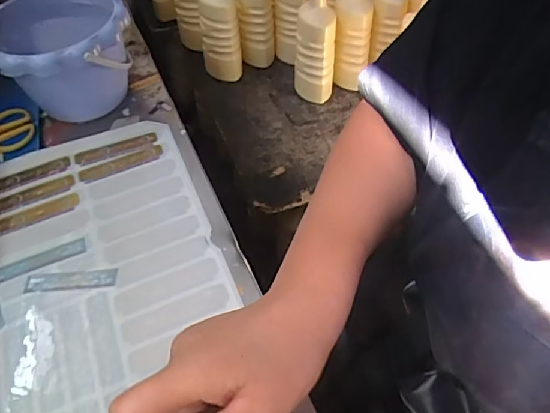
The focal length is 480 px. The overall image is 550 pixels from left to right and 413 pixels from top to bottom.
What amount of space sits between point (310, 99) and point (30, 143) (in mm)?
576

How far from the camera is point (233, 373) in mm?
257

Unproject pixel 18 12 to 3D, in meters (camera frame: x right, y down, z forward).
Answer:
(-0.308, -0.234, 0.580)

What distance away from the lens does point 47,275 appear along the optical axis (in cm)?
46.2

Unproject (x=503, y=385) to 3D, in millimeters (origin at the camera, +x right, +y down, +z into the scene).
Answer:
(124, 97, 261)

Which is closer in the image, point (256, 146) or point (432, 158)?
point (432, 158)

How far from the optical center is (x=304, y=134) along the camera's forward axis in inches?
36.56

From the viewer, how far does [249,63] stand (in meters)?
1.082

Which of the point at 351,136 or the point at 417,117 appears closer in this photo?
the point at 417,117

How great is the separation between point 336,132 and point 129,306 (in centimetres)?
60.5

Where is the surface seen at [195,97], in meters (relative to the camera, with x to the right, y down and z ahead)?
(-0.218, -0.298, 1.312)

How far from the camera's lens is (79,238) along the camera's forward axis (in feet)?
1.596

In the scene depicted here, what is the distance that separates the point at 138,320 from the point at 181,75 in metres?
0.968

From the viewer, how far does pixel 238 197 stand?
126.1cm

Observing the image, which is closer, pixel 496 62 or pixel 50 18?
pixel 496 62

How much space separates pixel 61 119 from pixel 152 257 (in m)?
0.244

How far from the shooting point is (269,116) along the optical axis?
0.967 m

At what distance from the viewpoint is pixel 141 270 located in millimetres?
457

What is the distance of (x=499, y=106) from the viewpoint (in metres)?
0.249

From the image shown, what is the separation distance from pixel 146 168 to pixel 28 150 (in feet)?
0.466

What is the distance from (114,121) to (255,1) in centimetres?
49.2

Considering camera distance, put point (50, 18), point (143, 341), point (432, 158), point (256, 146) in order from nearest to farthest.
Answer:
point (432, 158) < point (143, 341) < point (50, 18) < point (256, 146)

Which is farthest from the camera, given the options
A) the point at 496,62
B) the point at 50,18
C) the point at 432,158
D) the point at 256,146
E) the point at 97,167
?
the point at 256,146
